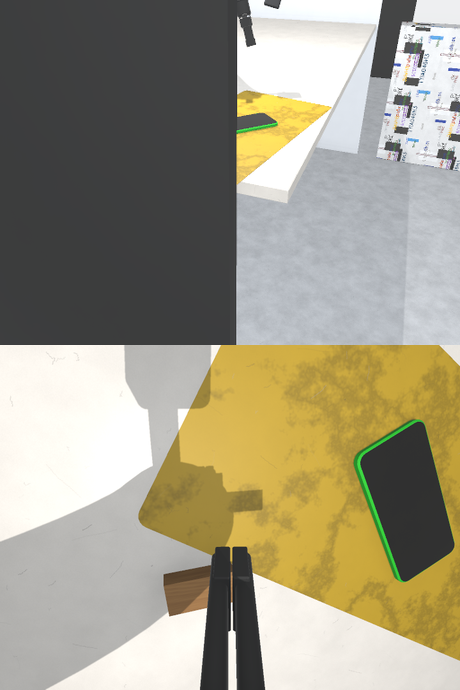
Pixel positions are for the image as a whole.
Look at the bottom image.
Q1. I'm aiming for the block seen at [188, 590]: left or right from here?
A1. left

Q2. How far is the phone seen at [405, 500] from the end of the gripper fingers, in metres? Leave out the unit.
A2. 0.246

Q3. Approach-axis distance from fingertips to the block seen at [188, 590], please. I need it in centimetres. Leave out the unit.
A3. 8.7

